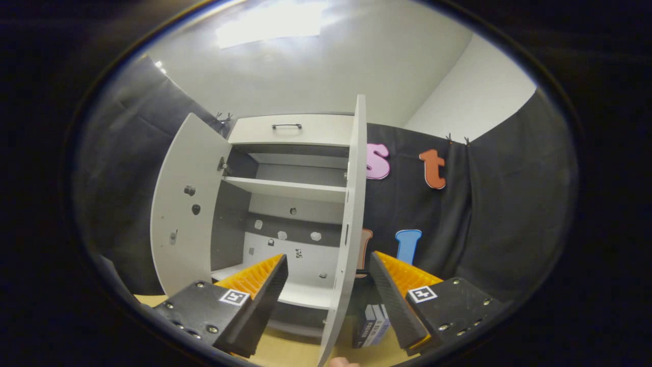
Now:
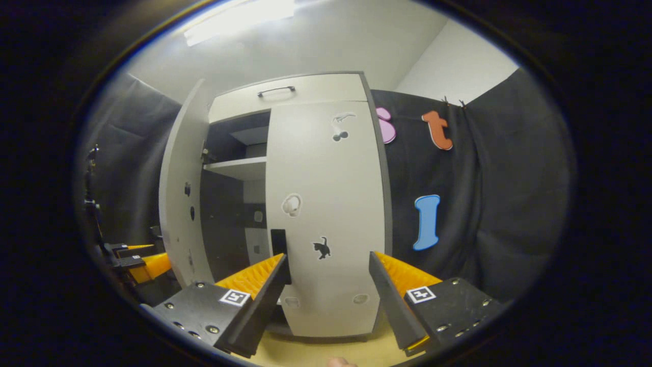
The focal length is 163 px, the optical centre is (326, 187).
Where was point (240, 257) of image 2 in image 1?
[235, 255]
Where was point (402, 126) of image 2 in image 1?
[397, 164]
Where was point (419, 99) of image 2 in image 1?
[423, 136]
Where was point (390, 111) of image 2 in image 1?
[389, 148]
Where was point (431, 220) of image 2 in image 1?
[409, 252]
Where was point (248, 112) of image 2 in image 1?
[263, 142]
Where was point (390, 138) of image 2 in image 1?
[383, 175]
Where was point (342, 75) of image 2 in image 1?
[343, 116]
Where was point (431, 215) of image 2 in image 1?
[410, 247]
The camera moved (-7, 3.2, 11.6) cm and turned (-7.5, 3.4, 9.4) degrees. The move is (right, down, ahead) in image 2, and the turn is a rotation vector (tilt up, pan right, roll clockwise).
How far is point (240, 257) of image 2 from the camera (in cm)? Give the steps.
In image 1: (235, 255)
Lens distortion: too large to triangulate
Estimated depth ≈ 54.7 cm
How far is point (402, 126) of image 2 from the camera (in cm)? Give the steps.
In image 1: (397, 164)
Lens distortion: too large to triangulate
Estimated depth ≈ 69.8 cm
